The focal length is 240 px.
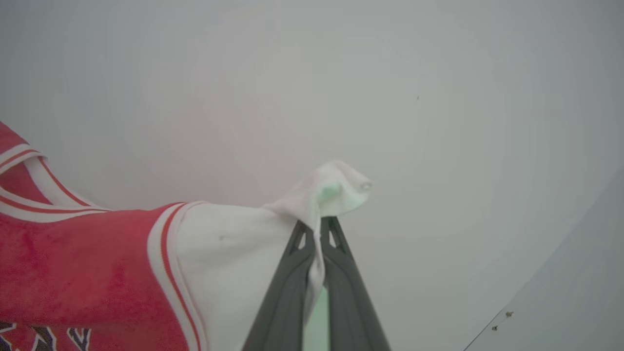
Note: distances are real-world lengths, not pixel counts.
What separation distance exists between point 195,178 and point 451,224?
1.181ft

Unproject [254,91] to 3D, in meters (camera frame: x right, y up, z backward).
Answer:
(-0.070, 0.102, -0.294)

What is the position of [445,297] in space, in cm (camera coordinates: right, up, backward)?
(21.0, -19.3, -37.7)

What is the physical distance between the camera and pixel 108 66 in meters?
0.29

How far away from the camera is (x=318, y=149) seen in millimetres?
308

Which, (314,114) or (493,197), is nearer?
(314,114)

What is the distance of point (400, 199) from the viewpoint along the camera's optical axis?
33.0cm

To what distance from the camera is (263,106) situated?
0.30m

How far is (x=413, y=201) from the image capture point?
331 mm

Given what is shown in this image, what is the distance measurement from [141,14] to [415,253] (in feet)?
1.54

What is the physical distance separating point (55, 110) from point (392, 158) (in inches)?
17.80

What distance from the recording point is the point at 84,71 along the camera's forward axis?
11.47 inches

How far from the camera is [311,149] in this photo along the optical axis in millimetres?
308

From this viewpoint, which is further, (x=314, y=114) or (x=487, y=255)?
(x=487, y=255)

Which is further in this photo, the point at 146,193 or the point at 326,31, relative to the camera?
the point at 146,193

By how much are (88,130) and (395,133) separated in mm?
403

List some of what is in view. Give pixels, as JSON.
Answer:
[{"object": "garment", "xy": [78, 263]}]

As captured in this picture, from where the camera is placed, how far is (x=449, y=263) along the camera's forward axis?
0.36 meters
